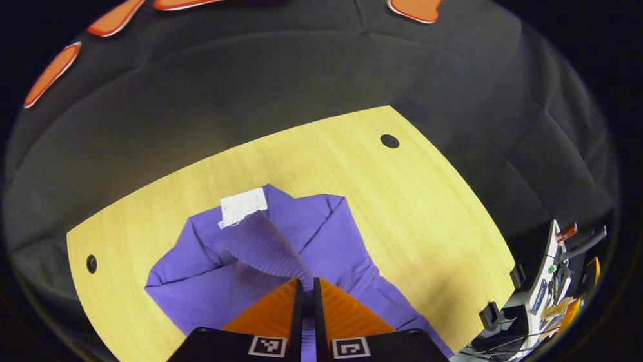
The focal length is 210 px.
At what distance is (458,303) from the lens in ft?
0.981

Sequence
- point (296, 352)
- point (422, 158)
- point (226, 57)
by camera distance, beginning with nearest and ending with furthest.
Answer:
point (296, 352), point (226, 57), point (422, 158)

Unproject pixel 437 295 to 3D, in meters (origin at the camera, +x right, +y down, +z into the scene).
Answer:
(0.245, 0.257, 0.310)

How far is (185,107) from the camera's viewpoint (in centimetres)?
25.2

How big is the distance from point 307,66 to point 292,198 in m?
0.281

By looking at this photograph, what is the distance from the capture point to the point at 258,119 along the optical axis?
15.55 inches

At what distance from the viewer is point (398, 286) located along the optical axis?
31.9 centimetres

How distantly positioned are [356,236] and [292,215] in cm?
12.6

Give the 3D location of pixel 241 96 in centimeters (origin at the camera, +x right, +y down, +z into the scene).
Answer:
(-13.1, -16.5, 30.4)

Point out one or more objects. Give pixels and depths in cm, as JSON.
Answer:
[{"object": "white tag", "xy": [243, 206], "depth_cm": 37.3}]

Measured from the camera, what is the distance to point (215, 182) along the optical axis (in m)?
0.399

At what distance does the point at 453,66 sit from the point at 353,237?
592 mm

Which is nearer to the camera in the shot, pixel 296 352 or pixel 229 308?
pixel 296 352

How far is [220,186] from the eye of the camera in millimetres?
396

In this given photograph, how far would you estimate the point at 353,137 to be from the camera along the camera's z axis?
51.5 cm

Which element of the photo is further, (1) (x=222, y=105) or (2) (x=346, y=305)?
(1) (x=222, y=105)

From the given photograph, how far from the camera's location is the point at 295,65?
11.43 inches

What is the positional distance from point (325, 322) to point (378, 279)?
292 mm
